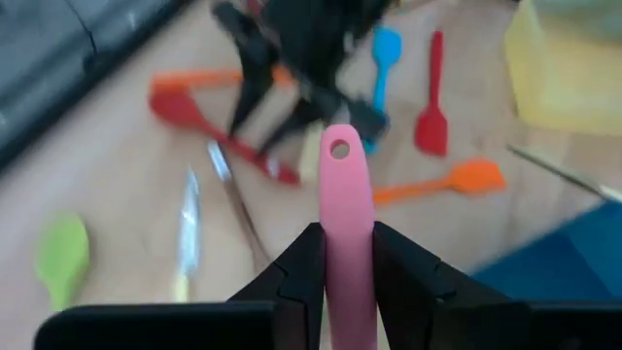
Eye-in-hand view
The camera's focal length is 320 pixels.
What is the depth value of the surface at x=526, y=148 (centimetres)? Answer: 37.9 cm
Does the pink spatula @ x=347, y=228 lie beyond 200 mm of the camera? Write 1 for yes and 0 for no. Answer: 0
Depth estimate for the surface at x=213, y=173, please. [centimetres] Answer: 33.6 cm
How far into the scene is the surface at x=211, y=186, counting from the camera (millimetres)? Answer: 330 mm
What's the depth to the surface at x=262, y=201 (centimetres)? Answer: 32.8 cm
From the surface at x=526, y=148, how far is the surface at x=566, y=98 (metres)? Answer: 0.066 m
